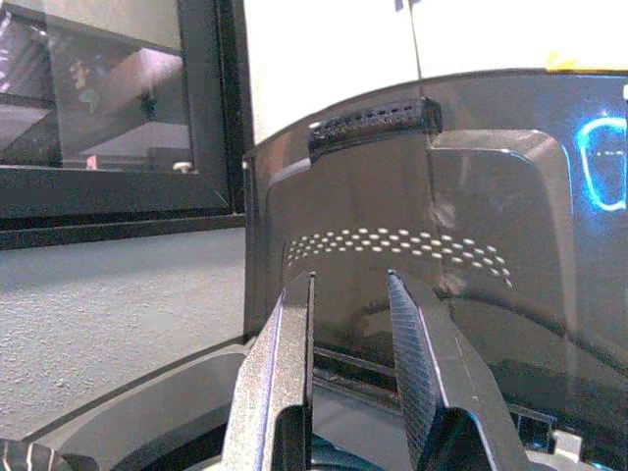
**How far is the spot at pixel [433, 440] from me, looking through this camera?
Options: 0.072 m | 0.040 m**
0.072 m

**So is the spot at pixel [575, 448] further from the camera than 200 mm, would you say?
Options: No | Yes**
Yes

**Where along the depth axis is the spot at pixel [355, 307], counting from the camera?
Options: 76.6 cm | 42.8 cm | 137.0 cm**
42.8 cm

